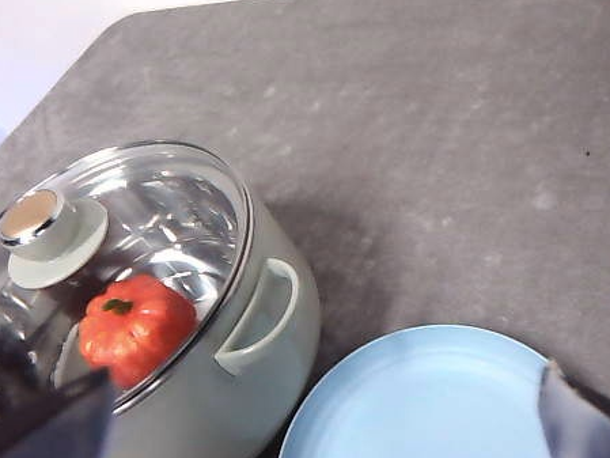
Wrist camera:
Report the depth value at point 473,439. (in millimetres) It's roughly 376 mm from the lens.
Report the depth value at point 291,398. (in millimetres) It's roughly 406 mm from the lens.
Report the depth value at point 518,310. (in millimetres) It's roughly 423 mm from the lens.
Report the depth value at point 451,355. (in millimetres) It's roughly 410 mm from the lens.
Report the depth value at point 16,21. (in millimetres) It's roughly 1154 mm from the lens.
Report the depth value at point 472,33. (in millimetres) It's roughly 644 mm from the lens.
